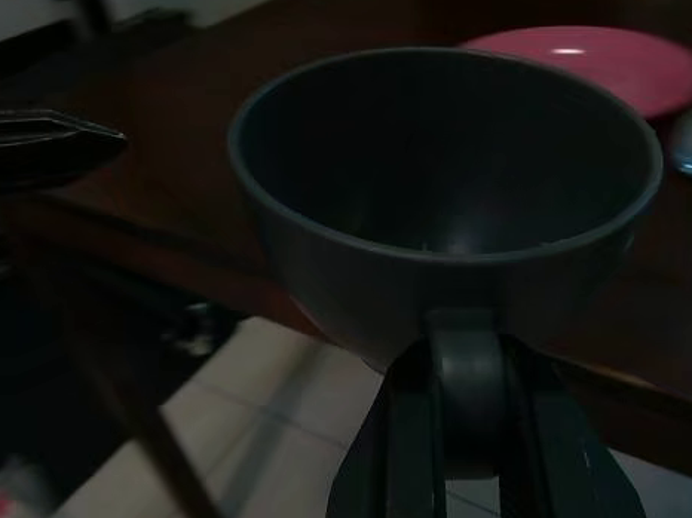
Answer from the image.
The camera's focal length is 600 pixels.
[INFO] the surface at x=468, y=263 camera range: 9.9 cm
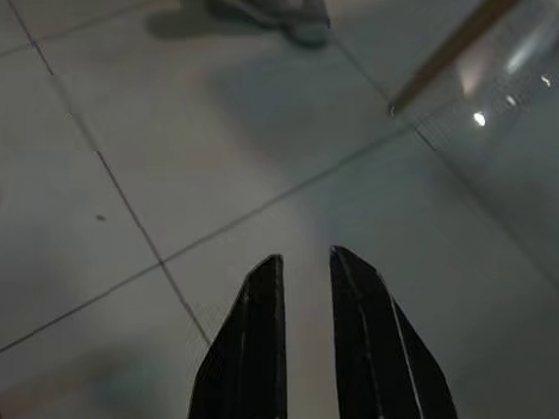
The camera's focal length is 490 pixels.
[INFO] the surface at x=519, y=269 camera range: 85.0 cm
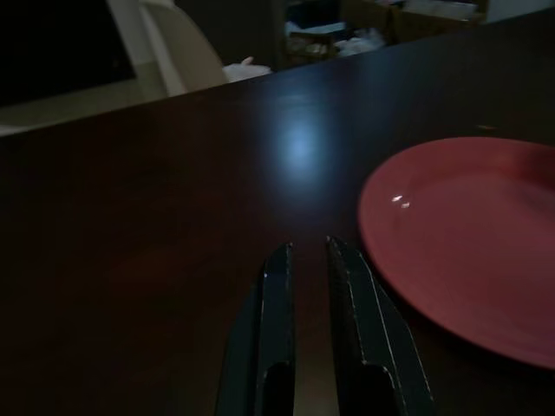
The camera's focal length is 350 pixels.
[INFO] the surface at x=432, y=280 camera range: 22.0 cm
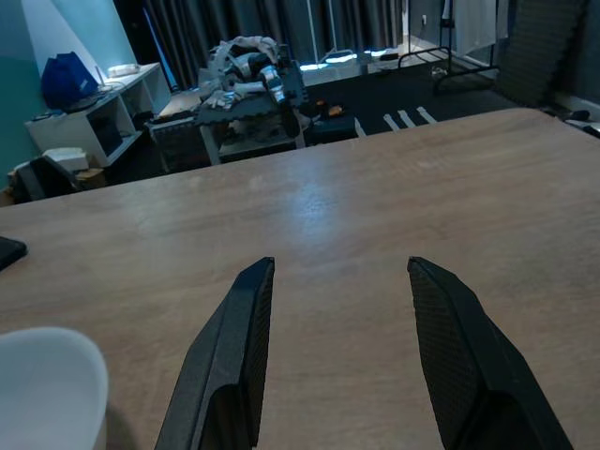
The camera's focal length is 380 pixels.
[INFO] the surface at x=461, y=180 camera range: 35.2 cm
